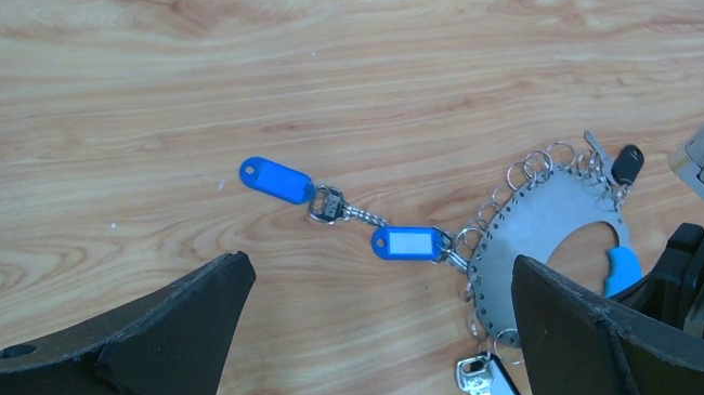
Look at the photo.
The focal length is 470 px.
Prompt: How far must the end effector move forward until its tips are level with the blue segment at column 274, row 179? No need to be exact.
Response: 12 cm

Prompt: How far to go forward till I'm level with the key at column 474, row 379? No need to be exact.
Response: 2 cm

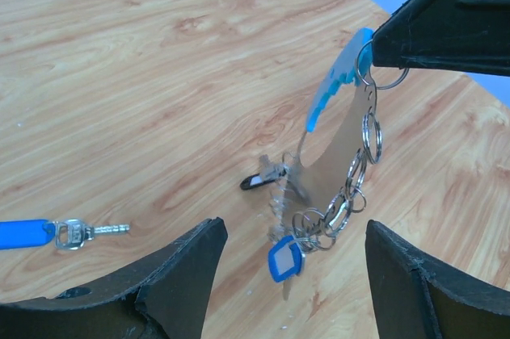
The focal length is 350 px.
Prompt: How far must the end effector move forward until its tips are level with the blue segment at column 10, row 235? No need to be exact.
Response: 5 cm

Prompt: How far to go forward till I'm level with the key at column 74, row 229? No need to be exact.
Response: 7 cm

